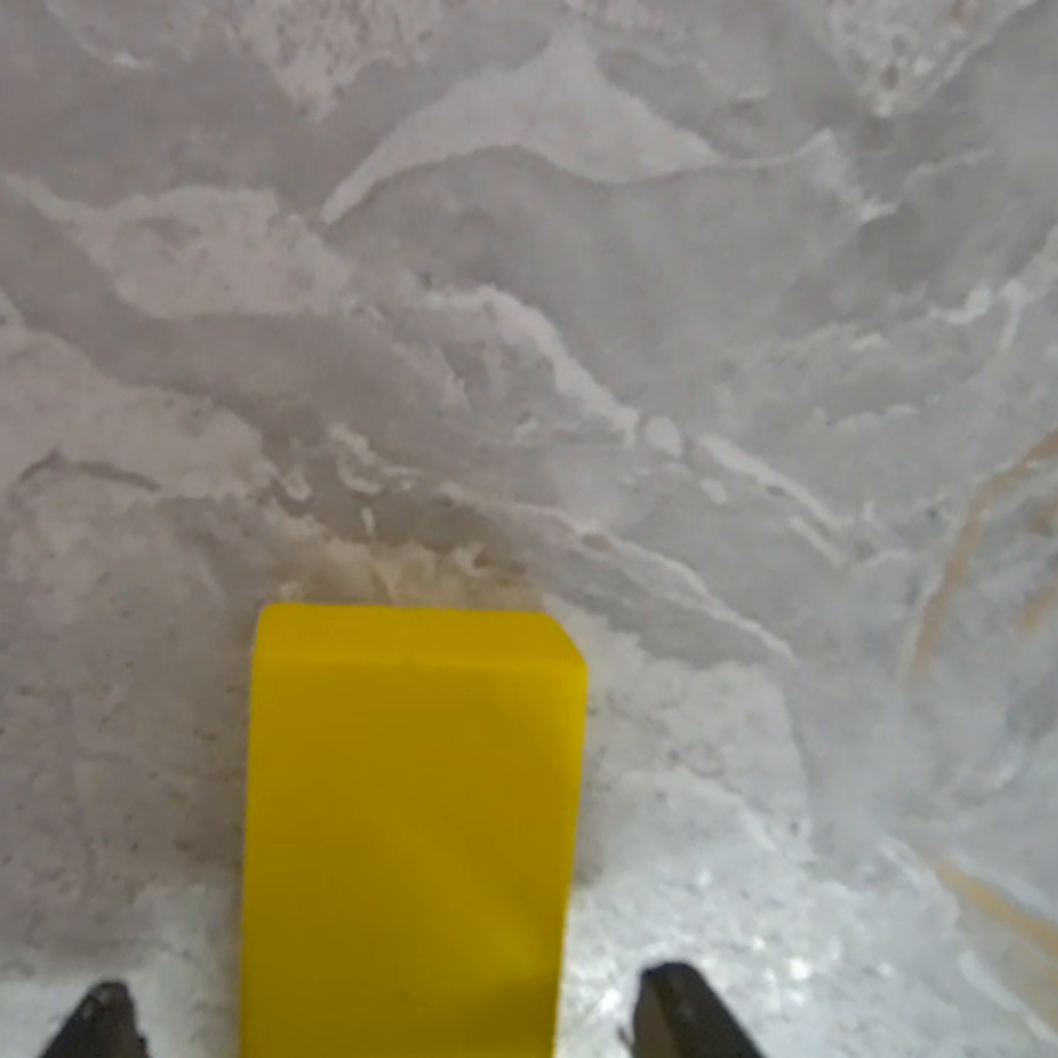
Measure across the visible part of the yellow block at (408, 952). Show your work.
Real size ≈ 2.9 cm
Opposite edges: (243, 946), (560, 958)
Size in the image = √((560 − 243)² + (958 − 946)²) = 317 px
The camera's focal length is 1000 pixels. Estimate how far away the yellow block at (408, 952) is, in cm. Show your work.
Distance from the camera = focal length × real size ÷ size in the image = 1000 × 2.9 ÷ 317 = 9.1 cm
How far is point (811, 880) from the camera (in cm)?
10.9
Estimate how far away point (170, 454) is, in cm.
9.6
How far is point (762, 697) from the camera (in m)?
0.105
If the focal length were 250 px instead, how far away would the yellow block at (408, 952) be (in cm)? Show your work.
Distance from the camera = focal length × real size ÷ size in the image = 250 × 2.9 ÷ 317 = 2.3 cm
